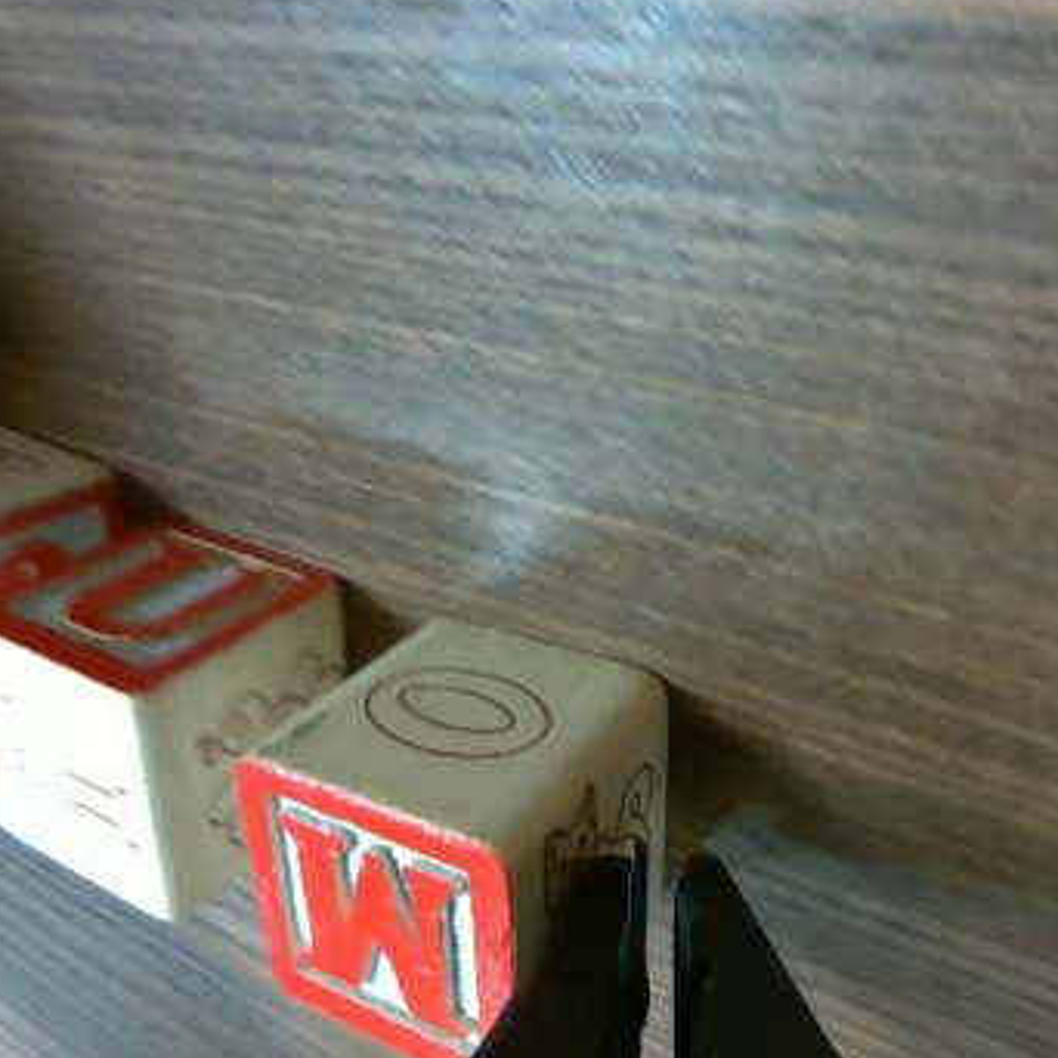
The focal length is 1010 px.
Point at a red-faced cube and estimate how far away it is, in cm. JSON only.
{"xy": [465, 774], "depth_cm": 8.9}
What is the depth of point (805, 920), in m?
0.107
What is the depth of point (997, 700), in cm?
8.8
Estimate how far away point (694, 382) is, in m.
0.090
